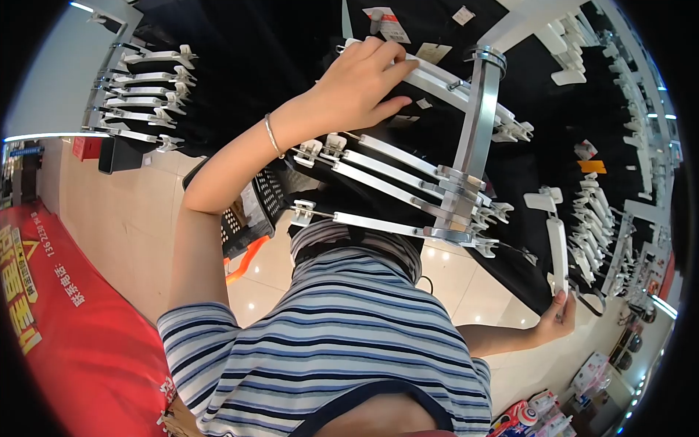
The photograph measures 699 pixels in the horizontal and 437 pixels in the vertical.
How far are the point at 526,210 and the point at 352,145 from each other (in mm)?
269

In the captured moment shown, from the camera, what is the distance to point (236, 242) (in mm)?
1095

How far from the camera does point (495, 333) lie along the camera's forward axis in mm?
327

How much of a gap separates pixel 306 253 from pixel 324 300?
22.9cm

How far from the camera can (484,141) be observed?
0.159 metres

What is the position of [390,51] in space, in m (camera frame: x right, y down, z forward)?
(0.041, -0.164, 0.176)

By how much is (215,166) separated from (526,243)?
47.1cm

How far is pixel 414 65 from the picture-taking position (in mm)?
204

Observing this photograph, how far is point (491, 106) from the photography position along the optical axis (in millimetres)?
153

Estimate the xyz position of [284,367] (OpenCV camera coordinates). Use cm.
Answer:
(-5.4, 12.4, 15.4)

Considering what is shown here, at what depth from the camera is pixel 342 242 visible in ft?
1.413

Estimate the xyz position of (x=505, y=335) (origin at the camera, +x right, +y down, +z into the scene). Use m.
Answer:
(0.297, 0.222, 0.312)

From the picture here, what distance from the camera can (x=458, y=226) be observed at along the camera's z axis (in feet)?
0.571

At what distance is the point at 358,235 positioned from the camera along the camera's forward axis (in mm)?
425

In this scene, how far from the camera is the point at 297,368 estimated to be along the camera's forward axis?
0.512 ft
